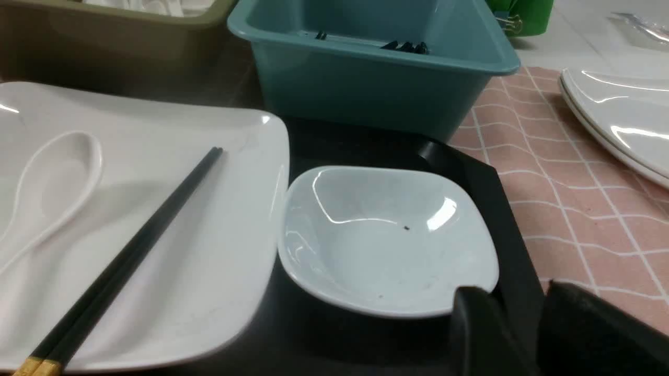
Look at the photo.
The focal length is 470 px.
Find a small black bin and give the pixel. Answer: Can't see any small black bin
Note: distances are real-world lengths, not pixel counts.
If I drew a straight line from pixel column 390, row 336 to pixel column 355, row 250, how long would it be? Answer: About 65 mm
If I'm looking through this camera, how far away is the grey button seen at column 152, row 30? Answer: Not visible
Report the depth value at the spoon seen at column 58, row 166. Answer: About 347 mm
Find a blue bin and give the pixel. Answer: column 366, row 83
How far away from the viewer does the dish seen at column 387, row 234 sit? Answer: About 318 mm
